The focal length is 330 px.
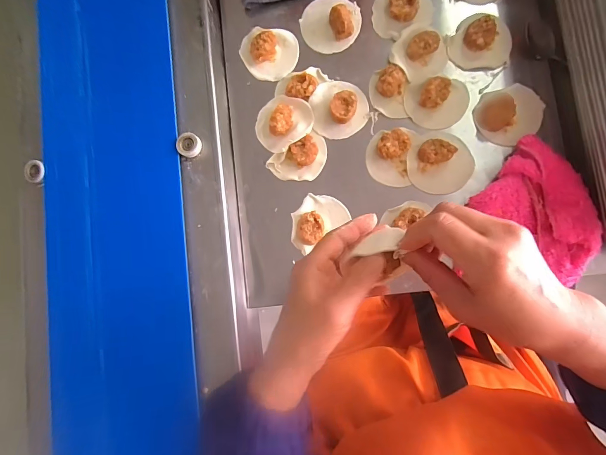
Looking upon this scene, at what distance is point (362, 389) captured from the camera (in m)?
0.386

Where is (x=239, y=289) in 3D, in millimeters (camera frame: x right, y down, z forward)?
(-84, 81, 432)

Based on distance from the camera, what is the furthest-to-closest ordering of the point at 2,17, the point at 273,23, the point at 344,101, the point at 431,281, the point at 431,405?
the point at 2,17 > the point at 273,23 > the point at 344,101 > the point at 431,405 > the point at 431,281

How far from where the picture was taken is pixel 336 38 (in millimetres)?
467

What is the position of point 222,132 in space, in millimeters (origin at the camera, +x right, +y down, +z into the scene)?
(-109, -128, 441)

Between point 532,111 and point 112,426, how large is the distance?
0.672m

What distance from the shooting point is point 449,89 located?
43.3 centimetres

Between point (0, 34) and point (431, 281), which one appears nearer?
point (431, 281)

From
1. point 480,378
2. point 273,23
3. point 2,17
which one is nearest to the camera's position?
point 480,378

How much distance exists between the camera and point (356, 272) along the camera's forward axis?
242 millimetres

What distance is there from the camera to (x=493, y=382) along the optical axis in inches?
15.22

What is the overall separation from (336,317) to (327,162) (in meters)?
0.269

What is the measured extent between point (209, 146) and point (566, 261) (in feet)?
1.523

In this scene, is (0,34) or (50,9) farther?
(0,34)

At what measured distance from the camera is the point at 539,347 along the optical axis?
0.213 m

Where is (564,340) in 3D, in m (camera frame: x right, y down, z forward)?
(0.164, 0.071, 0.207)

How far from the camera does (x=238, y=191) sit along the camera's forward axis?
0.471 m

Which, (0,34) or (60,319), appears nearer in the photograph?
(60,319)

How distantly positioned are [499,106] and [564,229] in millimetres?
170

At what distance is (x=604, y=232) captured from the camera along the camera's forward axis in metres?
0.387

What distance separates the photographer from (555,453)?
0.241 metres

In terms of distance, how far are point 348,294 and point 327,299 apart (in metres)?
0.016

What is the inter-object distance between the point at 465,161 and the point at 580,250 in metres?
0.167
